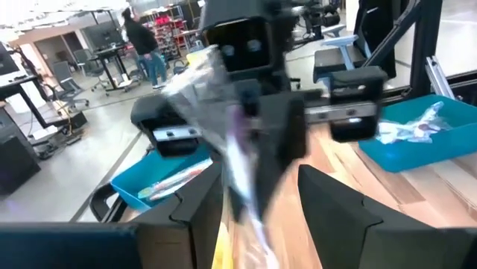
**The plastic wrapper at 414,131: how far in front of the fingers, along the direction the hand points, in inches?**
I'd say 9.9 in.

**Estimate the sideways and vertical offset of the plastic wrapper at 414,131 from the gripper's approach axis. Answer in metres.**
Shift 0.257 m right and 0.063 m down.

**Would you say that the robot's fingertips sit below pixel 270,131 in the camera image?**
Yes.

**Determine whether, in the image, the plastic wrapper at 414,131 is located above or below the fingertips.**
The plastic wrapper at 414,131 appears above the fingertips in the image.

